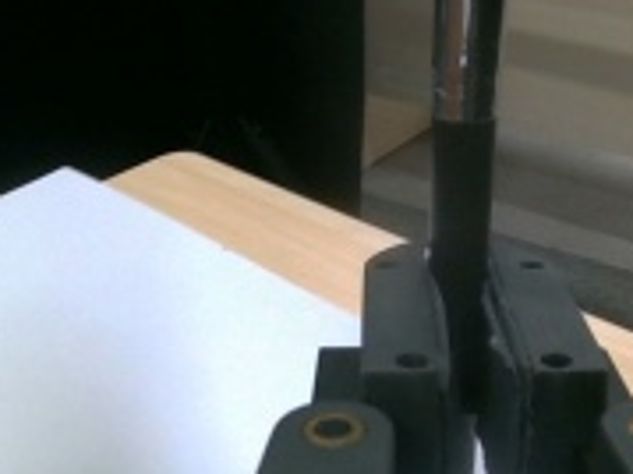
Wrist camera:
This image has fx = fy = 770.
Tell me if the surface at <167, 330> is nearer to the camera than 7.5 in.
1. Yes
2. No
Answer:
2
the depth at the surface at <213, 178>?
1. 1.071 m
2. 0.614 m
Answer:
2
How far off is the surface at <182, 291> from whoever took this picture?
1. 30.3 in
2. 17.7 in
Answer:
2
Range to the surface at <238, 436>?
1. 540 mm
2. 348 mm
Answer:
2
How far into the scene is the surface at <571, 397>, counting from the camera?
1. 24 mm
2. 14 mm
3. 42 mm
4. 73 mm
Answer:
4
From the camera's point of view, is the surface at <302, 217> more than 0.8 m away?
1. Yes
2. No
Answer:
2
